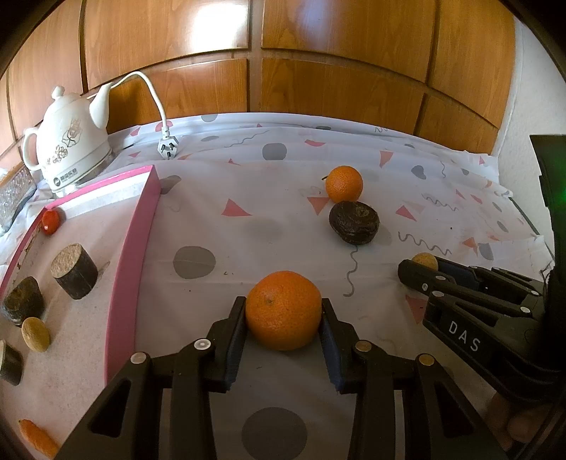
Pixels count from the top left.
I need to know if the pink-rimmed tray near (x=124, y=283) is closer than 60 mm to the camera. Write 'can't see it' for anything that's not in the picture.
no
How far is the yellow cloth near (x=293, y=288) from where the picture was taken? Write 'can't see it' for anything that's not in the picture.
can't see it
